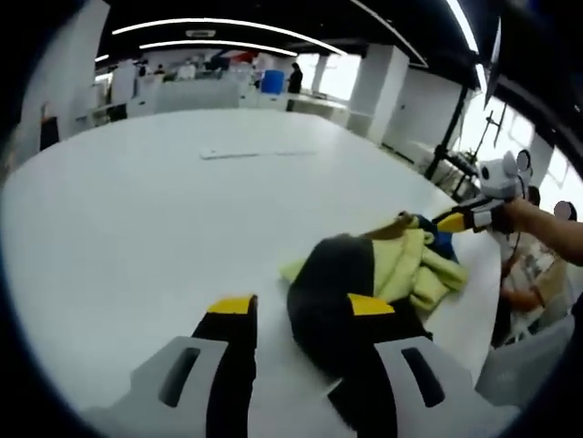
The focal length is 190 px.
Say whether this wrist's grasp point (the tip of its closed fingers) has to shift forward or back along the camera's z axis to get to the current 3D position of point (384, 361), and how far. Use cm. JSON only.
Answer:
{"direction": "back", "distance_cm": 7.5}

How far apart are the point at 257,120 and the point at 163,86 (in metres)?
0.568

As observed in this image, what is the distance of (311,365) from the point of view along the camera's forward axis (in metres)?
0.120

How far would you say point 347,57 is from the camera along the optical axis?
13.555 ft

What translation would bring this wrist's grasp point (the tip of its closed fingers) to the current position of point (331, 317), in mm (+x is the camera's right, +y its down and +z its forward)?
(24, 18, -9)

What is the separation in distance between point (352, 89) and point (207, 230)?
5.003m

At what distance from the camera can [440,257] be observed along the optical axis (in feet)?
0.691

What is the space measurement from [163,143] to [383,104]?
4.427 m

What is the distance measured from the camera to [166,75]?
3314mm

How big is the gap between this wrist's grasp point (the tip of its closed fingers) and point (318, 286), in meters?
0.030

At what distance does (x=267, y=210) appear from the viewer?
26.3cm

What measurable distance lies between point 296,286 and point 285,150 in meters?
0.384

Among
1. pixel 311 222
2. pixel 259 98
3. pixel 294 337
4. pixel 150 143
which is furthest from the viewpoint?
pixel 259 98

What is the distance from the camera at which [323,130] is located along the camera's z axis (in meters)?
0.779

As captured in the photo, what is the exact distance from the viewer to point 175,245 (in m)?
0.177

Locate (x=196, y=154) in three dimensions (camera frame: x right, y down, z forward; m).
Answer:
(-0.217, -0.126, 0.353)

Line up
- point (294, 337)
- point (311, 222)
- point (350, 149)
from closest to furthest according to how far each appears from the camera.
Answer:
point (294, 337) < point (311, 222) < point (350, 149)

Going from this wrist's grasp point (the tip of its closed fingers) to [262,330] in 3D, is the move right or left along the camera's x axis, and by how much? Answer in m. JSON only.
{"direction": "left", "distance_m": 0.028}

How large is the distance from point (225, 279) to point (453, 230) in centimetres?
32.0

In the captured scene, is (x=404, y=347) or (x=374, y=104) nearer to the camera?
(x=404, y=347)

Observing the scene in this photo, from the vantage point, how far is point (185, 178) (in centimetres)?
27.9

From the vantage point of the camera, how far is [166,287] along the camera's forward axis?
0.139m

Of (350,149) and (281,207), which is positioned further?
(350,149)

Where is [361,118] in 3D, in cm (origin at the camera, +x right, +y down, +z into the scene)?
(133.9, -208.9, 369.1)

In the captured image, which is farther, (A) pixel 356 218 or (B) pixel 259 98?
(B) pixel 259 98

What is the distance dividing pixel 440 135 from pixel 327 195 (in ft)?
15.412

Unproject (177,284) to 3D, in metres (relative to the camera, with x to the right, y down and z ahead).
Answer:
(-0.114, 0.065, 0.146)
